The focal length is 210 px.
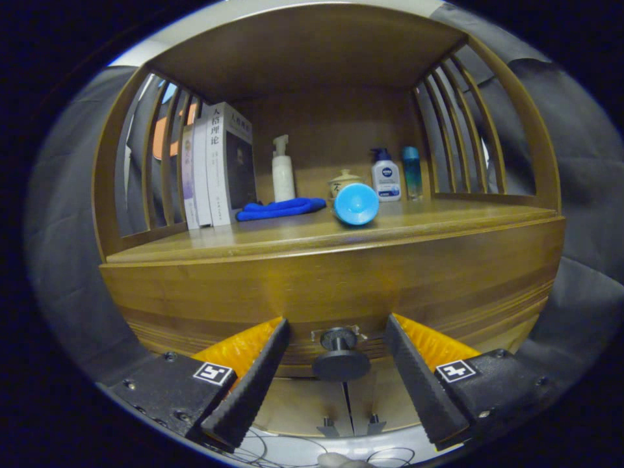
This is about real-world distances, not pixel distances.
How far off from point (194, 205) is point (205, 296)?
258 mm

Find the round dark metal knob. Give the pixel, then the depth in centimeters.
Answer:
[340, 356], 9.6 centimeters

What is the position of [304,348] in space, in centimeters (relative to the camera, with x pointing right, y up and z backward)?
(-0.9, -10.3, -14.1)

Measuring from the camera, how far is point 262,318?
139 mm

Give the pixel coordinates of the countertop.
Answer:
[435, 218]

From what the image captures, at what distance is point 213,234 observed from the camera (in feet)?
0.736

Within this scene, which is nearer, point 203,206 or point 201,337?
point 201,337

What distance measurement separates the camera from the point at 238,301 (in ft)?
0.451

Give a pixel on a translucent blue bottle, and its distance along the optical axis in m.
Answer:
[412,170], 0.412 m

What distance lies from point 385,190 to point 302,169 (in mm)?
193

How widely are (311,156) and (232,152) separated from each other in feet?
0.602

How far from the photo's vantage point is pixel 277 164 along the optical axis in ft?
1.379

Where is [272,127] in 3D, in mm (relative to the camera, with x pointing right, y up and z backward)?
(-105, 294, -440)

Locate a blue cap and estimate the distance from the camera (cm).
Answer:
(356, 205), 14.1 cm

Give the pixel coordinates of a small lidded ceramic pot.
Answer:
(344,182)

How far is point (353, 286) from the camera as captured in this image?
12.8cm

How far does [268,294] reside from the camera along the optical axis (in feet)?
0.440

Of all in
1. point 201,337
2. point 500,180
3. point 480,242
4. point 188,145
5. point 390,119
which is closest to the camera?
point 480,242

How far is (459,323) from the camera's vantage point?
0.131m

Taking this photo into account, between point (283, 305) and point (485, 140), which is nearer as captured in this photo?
point (283, 305)

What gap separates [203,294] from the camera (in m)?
0.139

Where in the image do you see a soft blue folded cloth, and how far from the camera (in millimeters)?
(280, 208), 351 millimeters

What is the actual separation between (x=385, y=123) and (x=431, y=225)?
0.429m
